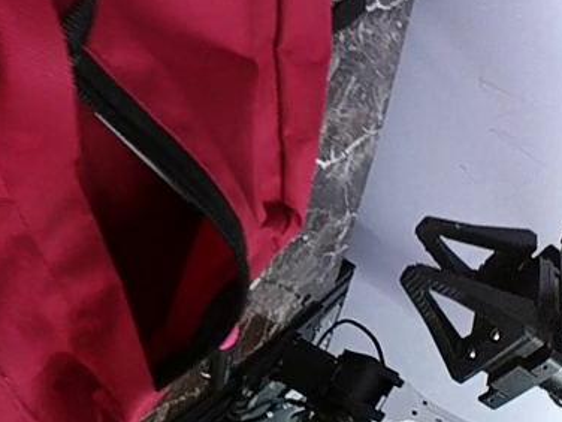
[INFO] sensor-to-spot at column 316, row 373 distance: 24 in
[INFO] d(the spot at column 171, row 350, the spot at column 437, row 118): 23 in
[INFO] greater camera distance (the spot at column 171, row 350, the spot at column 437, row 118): the spot at column 437, row 118
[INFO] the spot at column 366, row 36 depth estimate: 19 in
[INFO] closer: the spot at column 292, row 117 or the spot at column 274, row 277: the spot at column 292, row 117
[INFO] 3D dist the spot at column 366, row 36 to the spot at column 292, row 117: 9 in
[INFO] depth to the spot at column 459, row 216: 28 in
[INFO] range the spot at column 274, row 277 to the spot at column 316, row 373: 6 in
